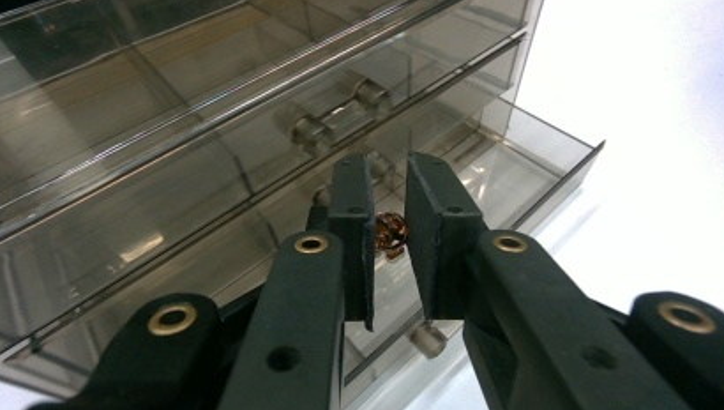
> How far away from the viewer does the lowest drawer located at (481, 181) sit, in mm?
211
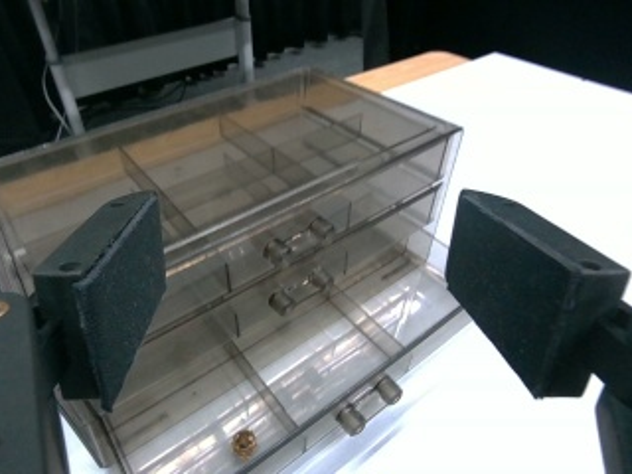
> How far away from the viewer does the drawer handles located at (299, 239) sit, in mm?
196
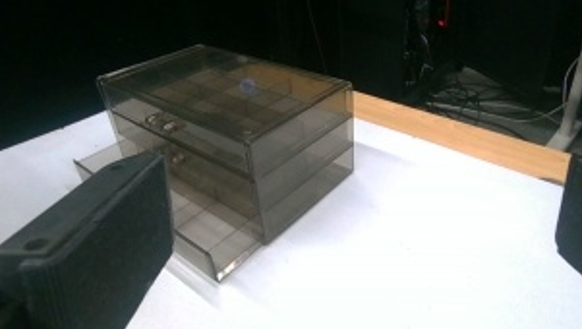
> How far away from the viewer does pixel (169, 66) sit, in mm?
474
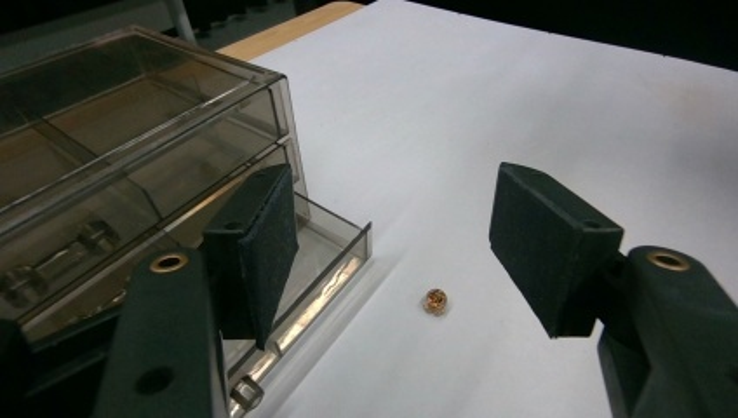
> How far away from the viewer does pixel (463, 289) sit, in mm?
212
